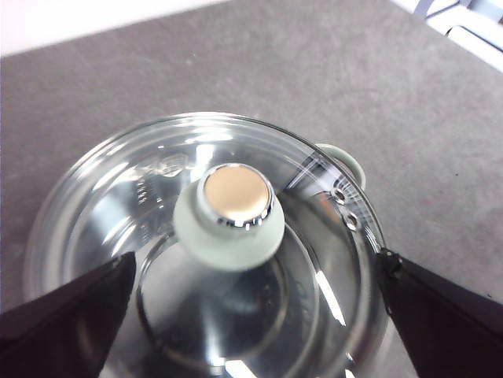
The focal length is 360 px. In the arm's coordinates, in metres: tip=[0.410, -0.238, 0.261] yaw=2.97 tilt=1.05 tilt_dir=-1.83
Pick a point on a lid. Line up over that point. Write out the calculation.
Lid: at (269, 297)
Going straight down, the gripper lands at: (221, 371)
Gap right in the image ~ 0.037 m
Gap up in the image ~ 0.057 m
Image right, in the arm's axes = (cos(yaw), sin(yaw)) = (cos(2.97), sin(2.97)) = (-0.985, 0.171)
Image up, in the arm's axes = (-sin(yaw), cos(yaw)) = (-0.171, -0.985)
Move = gap right * image right + gap up * image up = 0.037 * (-0.985, 0.171) + 0.057 * (-0.171, -0.985) = (-0.046, -0.050) m
Target = tip + move = (0.410, -0.238) + (-0.046, -0.050) = (0.364, -0.288) m
Distance to move = sqrt((-0.046)**2 + (-0.050)**2) = 0.068 m
Already lined up (within 0.02 m)? 0.068 >= 0.02, so no
